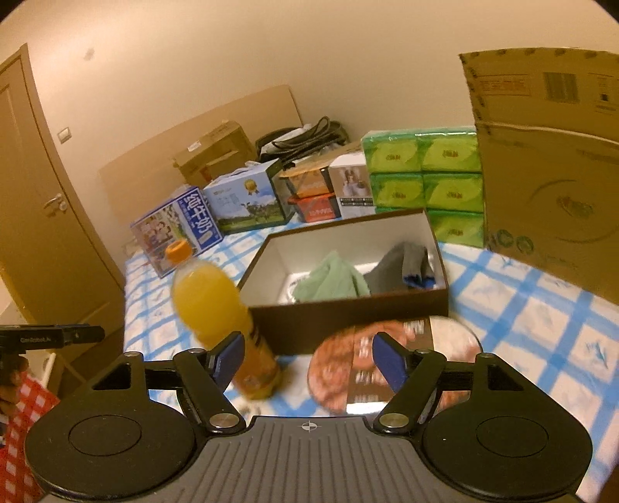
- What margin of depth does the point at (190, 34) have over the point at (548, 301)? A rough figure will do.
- 92 cm
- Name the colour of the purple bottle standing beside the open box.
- Yellow
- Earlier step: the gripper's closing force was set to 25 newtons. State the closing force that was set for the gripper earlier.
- The closing force was set to 25 newtons.
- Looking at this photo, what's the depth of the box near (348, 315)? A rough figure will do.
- 40 cm
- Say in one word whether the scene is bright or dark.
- Bright
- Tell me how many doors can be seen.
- There is one door.
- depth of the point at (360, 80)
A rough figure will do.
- 121 cm
